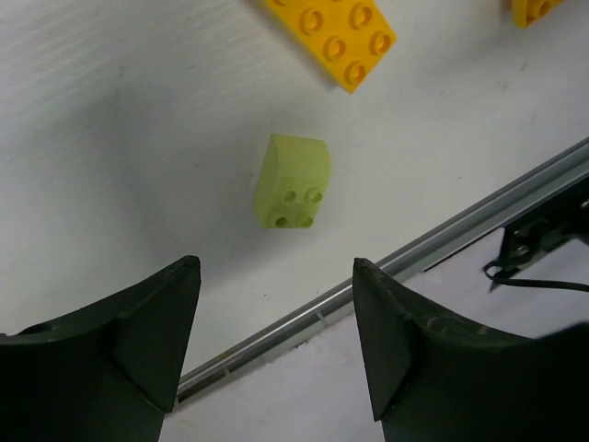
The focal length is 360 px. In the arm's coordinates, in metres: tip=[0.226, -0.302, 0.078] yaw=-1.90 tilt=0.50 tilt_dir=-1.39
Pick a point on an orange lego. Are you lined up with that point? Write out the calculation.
Orange lego: at (348, 34)
Spot straight below the gripper: (227, 192)
Error right in the image ≈ 0.053 m
Error up in the image ≈ 0.076 m
Image right, in the arm's axes = (cos(yaw), sin(yaw)) = (cos(-1.90), sin(-1.90)) = (-0.323, -0.946)
Image up, in the arm's axes = (-sin(yaw), cos(yaw)) = (0.946, -0.323)
Move = error right × image right + error up × image up = 0.053 × (-0.323, -0.946) + 0.076 × (0.946, -0.323) = (0.055, -0.075) m
Goal = tip + move = (0.226, -0.302) + (0.055, -0.075) = (0.281, -0.377) m
Length of the move = √(0.055² + (-0.075)²) = 0.093 m
Lined up (within 0.02 m)? 0.093 ≥ 0.02, so no
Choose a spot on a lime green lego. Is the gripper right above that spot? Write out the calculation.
Lime green lego: at (293, 183)
Spot straight below the gripper: (227, 192)
Error right in the image ≈ 0.030 m
Error up in the image ≈ 0.008 m
Image right, in the arm's axes = (cos(yaw), sin(yaw)) = (cos(-1.90), sin(-1.90)) = (-0.323, -0.946)
Image up, in the arm's axes = (-sin(yaw), cos(yaw)) = (0.946, -0.323)
Move = error right × image right + error up × image up = 0.030 × (-0.323, -0.946) + 0.008 × (0.946, -0.323) = (-0.002, -0.031) m
Goal = tip + move = (0.226, -0.302) + (-0.002, -0.031) = (0.224, -0.333) m
Length of the move = √((-0.002)² + (-0.031)²) = 0.031 m
Lined up (within 0.02 m)? 0.031 ≥ 0.02, so no
